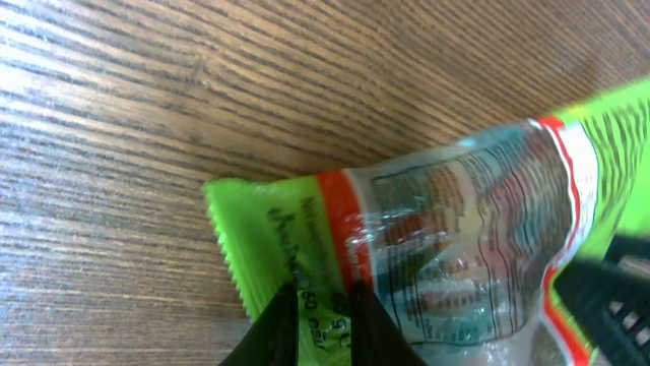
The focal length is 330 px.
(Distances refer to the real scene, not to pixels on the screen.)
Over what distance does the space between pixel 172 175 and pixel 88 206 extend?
19mm

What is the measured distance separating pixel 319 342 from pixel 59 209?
7.4cm

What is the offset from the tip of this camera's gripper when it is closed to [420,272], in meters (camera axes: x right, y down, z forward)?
(0.031, -0.006, 0.009)

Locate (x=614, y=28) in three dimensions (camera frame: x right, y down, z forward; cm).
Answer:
(11.7, -6.3, 13.3)

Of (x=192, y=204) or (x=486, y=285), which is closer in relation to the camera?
(x=192, y=204)

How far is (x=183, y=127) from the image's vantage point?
0.253 ft

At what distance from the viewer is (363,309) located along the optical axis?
7.6cm

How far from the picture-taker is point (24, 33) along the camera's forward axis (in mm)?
62

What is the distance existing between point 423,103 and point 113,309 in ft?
0.336

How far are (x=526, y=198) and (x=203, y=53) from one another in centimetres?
11.1

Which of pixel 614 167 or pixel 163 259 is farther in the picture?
pixel 614 167

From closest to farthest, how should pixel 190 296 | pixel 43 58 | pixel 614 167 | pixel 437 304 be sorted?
pixel 43 58 < pixel 190 296 < pixel 437 304 < pixel 614 167

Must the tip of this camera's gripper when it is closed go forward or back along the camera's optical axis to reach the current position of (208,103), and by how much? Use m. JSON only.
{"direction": "back", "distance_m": 0.017}

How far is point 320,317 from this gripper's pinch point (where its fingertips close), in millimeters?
5

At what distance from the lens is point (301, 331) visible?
0.309 feet

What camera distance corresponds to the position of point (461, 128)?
0.112m

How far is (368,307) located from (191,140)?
0.057 metres

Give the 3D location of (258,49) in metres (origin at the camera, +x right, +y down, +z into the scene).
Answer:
(-0.017, -0.033, 0.080)

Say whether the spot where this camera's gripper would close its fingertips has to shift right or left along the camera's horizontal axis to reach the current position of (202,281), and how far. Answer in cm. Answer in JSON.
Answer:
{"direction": "left", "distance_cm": 3.2}

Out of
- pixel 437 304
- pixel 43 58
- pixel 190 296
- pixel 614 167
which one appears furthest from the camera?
pixel 614 167

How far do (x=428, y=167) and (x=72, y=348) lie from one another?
106mm

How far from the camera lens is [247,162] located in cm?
8.5

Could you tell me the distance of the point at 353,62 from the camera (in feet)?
0.297

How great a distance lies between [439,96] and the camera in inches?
4.13

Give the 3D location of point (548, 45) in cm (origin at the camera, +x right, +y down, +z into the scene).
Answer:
(8.1, -5.1, 11.9)

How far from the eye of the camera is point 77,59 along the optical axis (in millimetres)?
66
